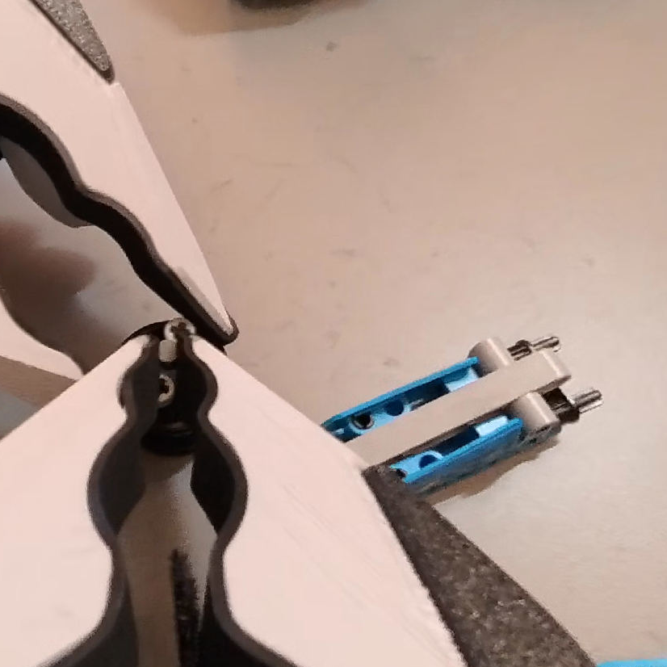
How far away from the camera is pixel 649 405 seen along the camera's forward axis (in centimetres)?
18.8

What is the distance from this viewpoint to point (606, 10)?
26.3 cm

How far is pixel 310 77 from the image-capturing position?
24.2 centimetres

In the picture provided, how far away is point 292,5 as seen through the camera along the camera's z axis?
0.856 feet

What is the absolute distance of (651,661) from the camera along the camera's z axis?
14.5cm

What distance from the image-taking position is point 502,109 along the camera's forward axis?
0.238 m
